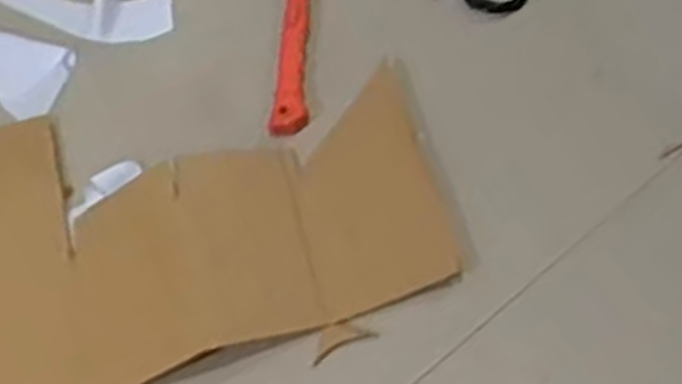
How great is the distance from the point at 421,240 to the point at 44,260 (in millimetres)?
270

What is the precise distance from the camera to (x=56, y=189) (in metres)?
0.814

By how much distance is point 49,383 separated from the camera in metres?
0.743

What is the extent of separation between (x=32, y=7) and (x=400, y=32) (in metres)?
0.317

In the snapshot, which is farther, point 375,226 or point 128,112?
point 128,112

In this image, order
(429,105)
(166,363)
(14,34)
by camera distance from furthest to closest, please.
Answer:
(14,34) > (429,105) > (166,363)

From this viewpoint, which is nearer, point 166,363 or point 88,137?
point 166,363

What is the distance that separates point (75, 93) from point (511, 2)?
1.181ft

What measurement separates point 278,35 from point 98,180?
18.7 cm

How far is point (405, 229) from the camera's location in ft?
2.467

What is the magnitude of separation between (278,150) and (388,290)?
144mm

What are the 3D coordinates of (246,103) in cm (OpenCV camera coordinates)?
(-7.5, -7.1, 84.5)

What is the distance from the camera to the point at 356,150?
789 mm

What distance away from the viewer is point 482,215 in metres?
0.755

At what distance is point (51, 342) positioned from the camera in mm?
755

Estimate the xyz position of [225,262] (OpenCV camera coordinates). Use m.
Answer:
(-0.079, 0.049, 0.748)

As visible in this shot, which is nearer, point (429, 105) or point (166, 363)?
point (166, 363)

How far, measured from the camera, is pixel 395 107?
0.800 meters

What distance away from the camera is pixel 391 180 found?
0.771 metres

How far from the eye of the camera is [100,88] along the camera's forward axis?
867 millimetres

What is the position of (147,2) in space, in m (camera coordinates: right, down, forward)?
(-0.163, -0.161, 0.898)

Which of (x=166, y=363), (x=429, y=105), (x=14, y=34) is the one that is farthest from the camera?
(x=14, y=34)

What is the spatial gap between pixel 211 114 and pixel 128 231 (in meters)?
0.128
